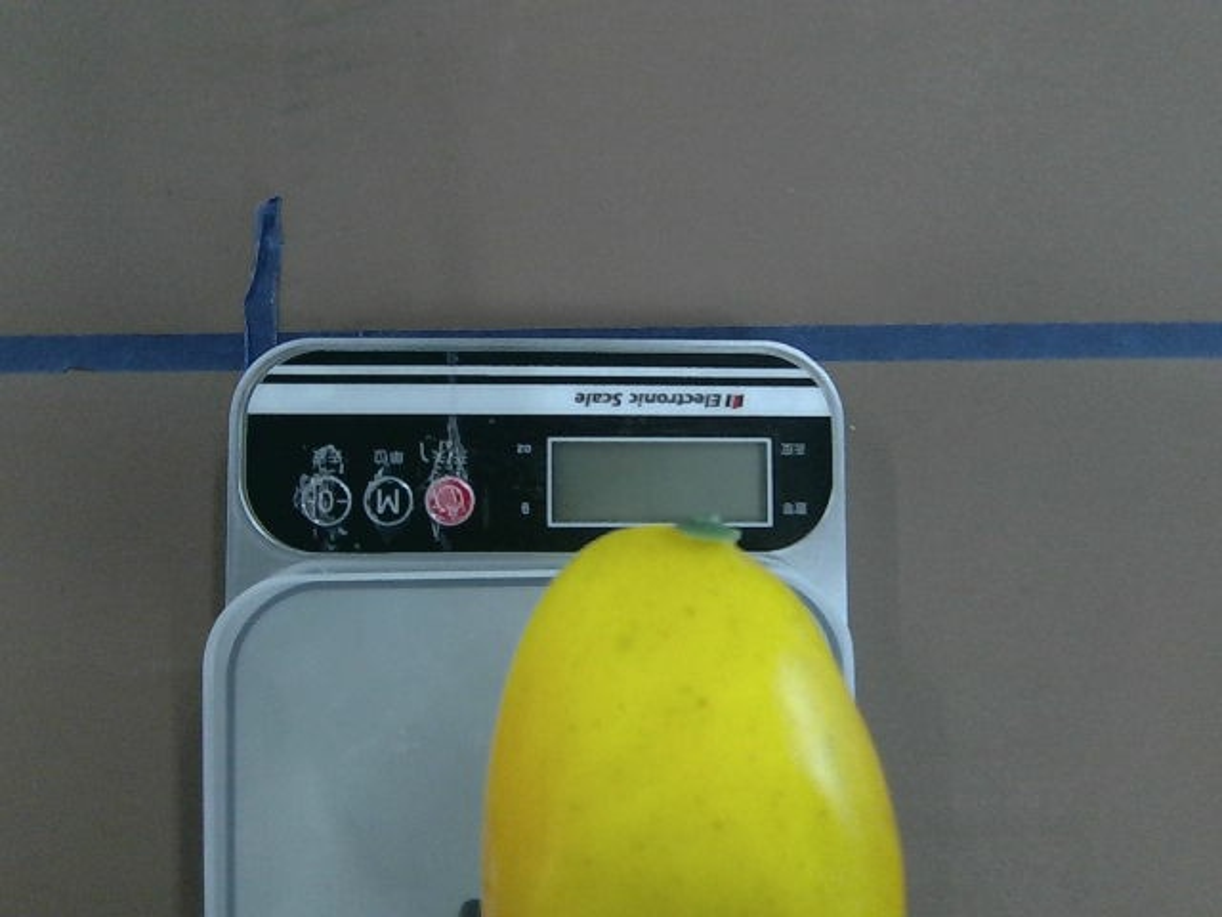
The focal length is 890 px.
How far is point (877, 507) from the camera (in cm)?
23.5
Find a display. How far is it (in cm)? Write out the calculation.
Pixel: (659, 482)
Opposite edges: (548, 482), (770, 482)
Apparent span = 770 − 548 = 222 px
True span ≈ 5.3 cm
Depth = focal length × true span ÷ apparent span = 890 × 5.3 ÷ 222 = 21.2 cm
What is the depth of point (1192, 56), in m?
0.243
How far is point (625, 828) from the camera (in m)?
0.118
